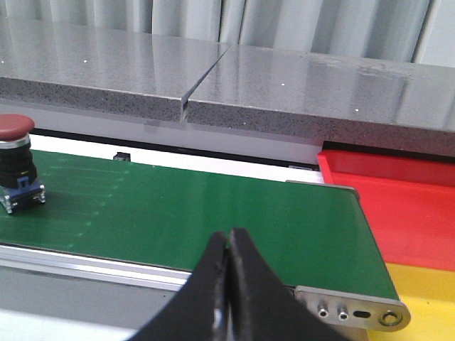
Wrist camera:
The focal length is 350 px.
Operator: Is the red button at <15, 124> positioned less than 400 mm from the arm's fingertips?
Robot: yes
